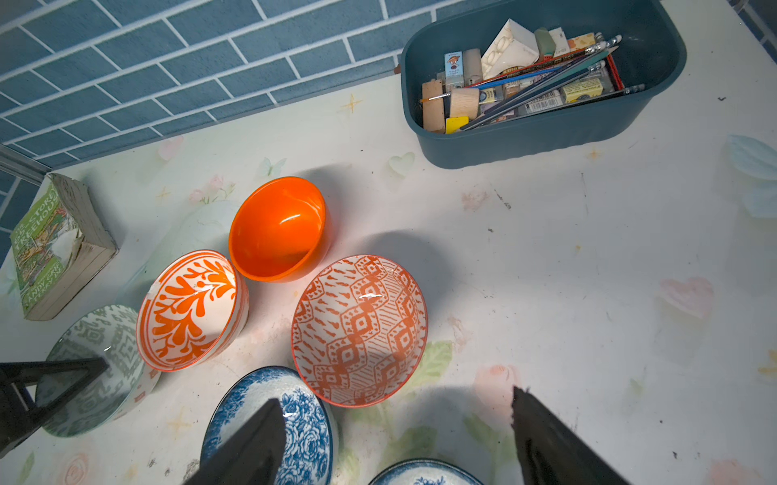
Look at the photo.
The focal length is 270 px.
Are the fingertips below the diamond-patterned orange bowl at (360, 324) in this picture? yes
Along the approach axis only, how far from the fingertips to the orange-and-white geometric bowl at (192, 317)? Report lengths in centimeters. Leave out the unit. 17.8
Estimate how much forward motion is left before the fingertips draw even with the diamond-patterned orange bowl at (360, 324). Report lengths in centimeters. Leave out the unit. 15.3
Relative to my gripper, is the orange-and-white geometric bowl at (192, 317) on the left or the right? left
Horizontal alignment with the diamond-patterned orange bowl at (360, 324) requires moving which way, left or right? left
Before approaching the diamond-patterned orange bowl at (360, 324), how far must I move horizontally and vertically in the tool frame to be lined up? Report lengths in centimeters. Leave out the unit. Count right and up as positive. [-3.3, -9.7]
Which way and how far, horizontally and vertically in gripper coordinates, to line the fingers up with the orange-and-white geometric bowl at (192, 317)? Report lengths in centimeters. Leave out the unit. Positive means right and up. [-22.5, -11.1]
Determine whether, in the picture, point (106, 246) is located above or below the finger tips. above
